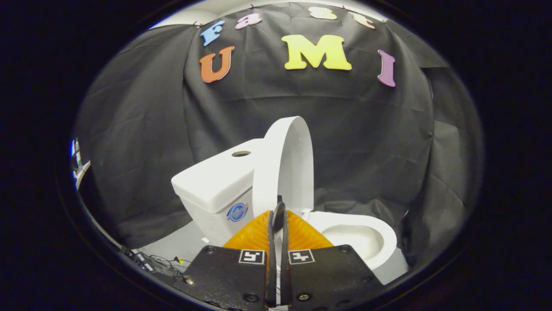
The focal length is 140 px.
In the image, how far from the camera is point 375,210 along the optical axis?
846 mm

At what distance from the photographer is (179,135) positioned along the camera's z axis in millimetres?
884

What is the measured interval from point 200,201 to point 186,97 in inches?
45.13

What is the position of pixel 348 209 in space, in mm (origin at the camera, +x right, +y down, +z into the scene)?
(555, 479, 957)

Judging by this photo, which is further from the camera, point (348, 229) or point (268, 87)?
point (268, 87)

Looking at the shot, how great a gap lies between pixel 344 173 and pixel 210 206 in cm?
93.5

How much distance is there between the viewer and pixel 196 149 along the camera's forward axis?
3.451 feet

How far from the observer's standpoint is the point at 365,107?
26.07 inches

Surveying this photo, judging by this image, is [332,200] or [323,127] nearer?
[323,127]

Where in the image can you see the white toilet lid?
(284, 166)

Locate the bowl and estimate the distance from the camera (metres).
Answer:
(358, 237), 0.399 metres

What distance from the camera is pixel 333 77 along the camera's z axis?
0.625m

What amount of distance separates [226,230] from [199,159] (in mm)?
1110

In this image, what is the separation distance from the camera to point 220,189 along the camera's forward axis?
0.555 ft

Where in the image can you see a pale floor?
(181, 248)

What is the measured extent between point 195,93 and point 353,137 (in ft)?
3.959

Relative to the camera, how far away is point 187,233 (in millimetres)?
647

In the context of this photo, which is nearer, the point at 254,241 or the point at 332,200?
the point at 254,241

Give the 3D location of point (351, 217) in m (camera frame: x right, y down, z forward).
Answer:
(0.274, 0.261, 0.432)

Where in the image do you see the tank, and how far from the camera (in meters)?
(215, 183), 0.174 meters

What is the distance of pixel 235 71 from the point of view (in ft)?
2.467
